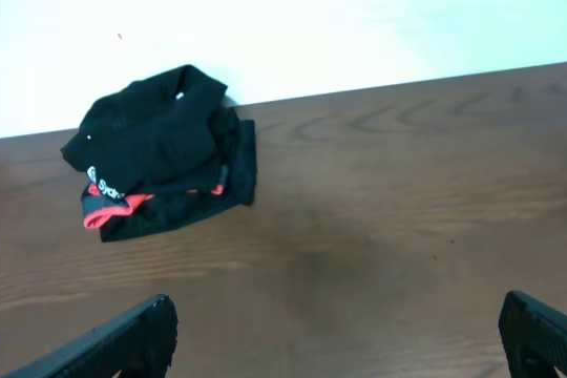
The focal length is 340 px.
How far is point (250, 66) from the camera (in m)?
0.62
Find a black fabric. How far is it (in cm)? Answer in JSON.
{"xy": [159, 145], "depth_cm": 43.8}
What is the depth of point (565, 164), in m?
0.57
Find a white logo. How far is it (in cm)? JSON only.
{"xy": [108, 190], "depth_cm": 41.7}
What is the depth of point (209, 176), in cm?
47.7
